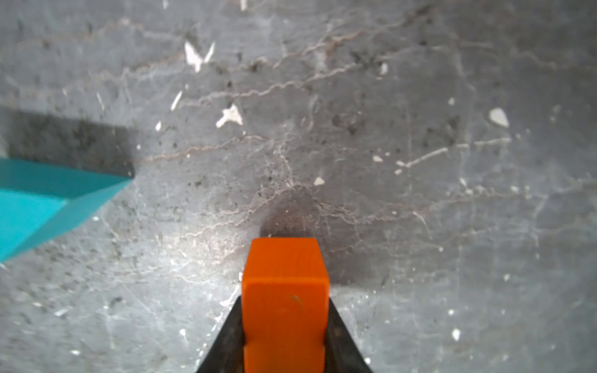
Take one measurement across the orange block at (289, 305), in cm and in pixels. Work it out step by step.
Actual size ≈ 3.0 cm
Edges: (242, 305), (328, 305)
Size in the image = 328 - 242 = 86 px
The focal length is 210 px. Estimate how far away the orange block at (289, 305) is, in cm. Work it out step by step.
Distance = focal length * actual size / size in the image = 210 * 3.0 / 86 = 7.3 cm
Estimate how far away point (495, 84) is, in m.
0.083
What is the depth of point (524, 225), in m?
0.097
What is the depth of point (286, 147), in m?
0.090
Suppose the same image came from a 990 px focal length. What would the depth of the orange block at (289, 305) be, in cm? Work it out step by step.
Distance = focal length * actual size / size in the image = 990 * 3.0 / 86 = 34.5 cm
